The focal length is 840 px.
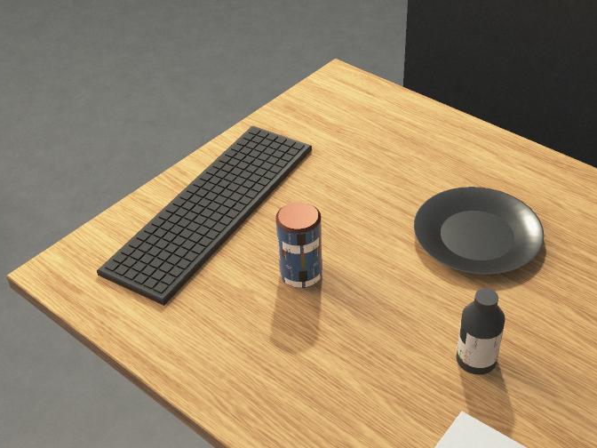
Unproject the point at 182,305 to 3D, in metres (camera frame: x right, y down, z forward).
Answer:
(-0.173, 0.122, 1.256)

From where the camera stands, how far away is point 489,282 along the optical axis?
1266 mm

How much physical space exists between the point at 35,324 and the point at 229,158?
35.76 inches

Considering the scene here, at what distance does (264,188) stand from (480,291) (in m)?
0.478

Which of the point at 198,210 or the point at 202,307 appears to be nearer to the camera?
the point at 202,307

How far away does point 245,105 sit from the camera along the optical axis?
2802 millimetres

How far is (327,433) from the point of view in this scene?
42.56 inches

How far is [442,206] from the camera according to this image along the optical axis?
4.529 feet

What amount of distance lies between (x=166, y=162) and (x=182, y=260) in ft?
4.360

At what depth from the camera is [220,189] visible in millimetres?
1425

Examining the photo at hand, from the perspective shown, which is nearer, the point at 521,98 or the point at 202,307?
the point at 202,307

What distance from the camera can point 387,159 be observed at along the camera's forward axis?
4.911ft

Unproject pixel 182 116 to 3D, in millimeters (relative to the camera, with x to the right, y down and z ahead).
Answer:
(-382, -356, 2769)

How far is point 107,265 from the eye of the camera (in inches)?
51.21

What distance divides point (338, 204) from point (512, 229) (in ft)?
0.944

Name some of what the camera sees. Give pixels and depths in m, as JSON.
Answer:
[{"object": "keyboard", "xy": [203, 215], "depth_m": 1.378}, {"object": "can", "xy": [299, 244], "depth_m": 1.206}, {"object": "bottle", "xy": [481, 333], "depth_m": 1.083}, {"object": "plate", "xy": [478, 230], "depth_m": 1.345}]

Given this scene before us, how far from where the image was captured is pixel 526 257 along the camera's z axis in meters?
1.280

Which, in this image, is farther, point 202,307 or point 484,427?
point 202,307
